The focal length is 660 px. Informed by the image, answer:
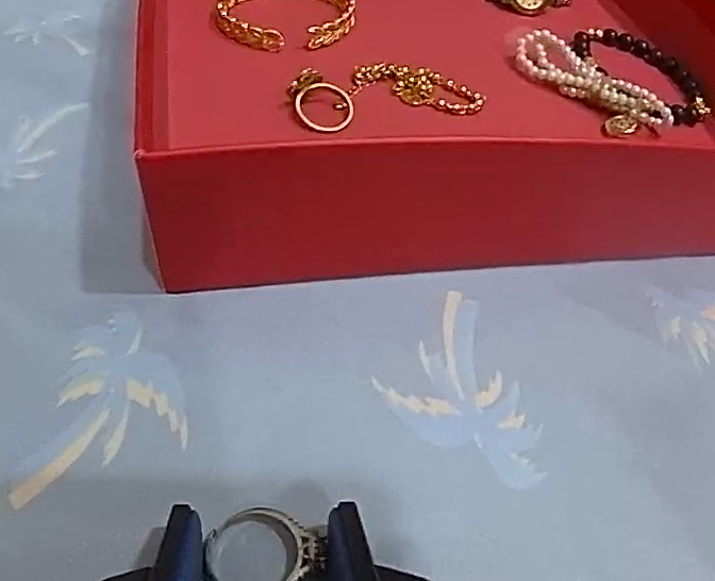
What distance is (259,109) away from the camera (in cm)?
22.4

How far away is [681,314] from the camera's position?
0.606ft

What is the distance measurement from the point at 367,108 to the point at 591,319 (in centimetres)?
10.9

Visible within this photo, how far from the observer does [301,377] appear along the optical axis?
15.4cm

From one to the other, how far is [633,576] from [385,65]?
0.645 feet

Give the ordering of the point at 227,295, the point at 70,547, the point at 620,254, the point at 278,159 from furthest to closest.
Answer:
the point at 620,254
the point at 227,295
the point at 278,159
the point at 70,547

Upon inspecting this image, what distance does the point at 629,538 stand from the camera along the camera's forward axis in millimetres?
132

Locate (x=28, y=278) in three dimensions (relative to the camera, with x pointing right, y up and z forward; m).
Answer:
(-0.092, 0.005, 0.167)

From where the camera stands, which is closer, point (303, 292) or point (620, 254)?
point (303, 292)

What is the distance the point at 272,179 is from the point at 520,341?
7.7 centimetres

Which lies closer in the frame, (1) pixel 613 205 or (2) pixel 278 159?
(2) pixel 278 159

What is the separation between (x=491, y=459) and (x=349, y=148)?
0.08m

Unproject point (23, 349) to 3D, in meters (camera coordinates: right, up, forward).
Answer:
(-0.084, -0.014, 0.150)

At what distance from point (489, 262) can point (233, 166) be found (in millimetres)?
81

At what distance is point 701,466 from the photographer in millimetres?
148

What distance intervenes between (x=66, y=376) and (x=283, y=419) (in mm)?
55

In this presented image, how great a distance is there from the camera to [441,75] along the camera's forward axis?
245 mm

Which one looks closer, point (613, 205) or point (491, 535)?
point (491, 535)

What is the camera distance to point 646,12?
0.29 m

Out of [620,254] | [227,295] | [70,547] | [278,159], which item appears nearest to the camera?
[70,547]

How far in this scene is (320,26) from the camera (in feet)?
0.82

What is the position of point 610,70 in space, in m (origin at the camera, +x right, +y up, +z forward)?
(0.116, 0.100, 0.270)

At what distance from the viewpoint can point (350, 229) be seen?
0.16 m
